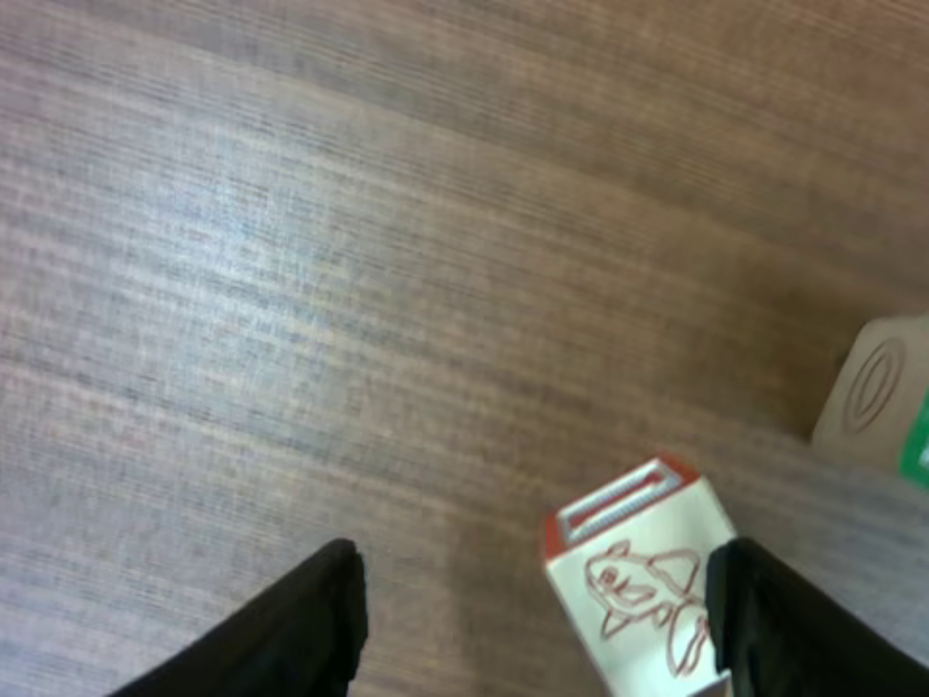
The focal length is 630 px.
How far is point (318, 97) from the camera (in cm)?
13.6
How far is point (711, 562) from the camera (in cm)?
10.2
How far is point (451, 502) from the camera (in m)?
0.13
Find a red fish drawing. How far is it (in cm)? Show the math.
Location: (637, 583)
Endpoints: (606, 614), (704, 602)
Span in pixels = √((704 - 606)² + (614 - 602)²) = 99 px
Real span ≈ 1.6 cm
Distance = focal length × real span / span in pixels = 630 × 1.6 / 99 = 10.2 cm
